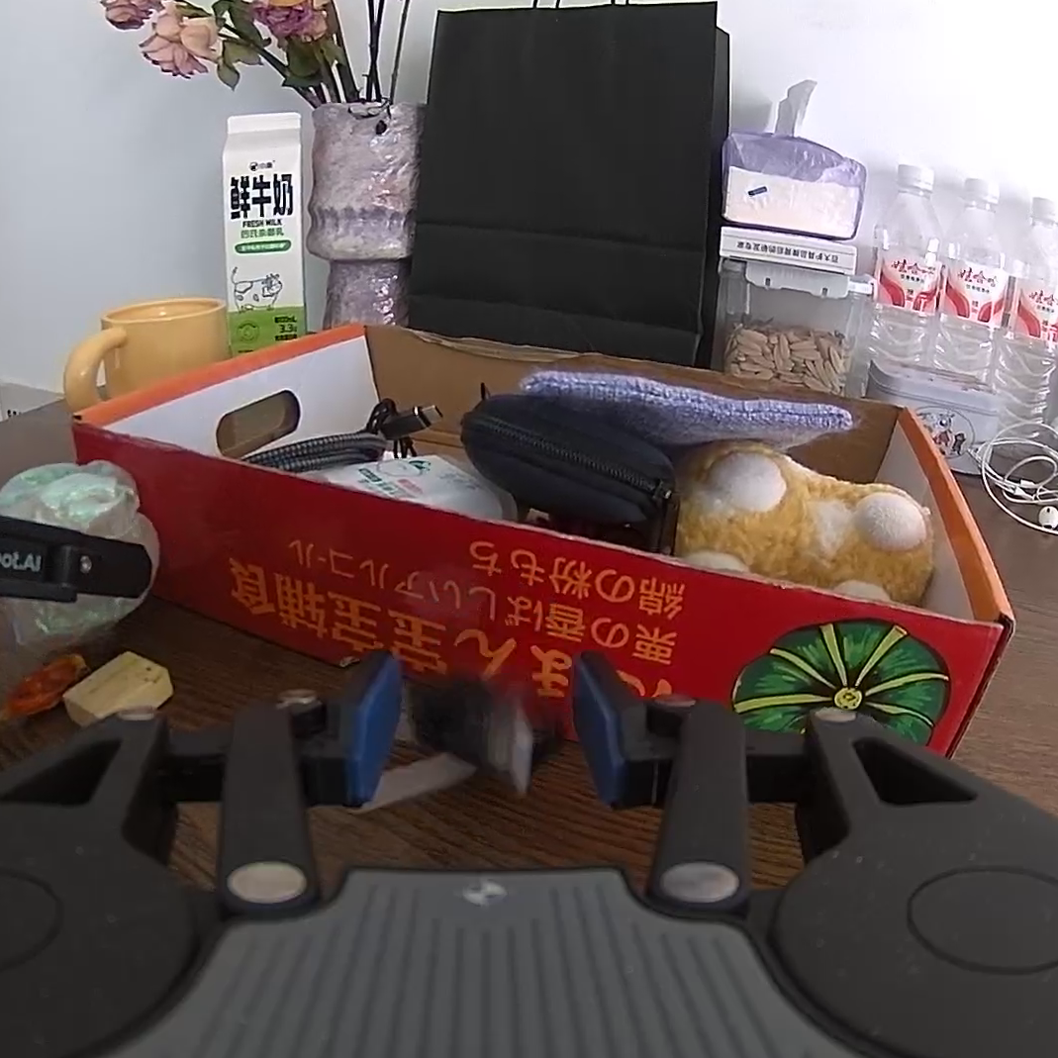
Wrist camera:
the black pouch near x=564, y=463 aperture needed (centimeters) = 3
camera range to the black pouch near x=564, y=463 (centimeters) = 22
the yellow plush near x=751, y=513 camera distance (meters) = 0.22
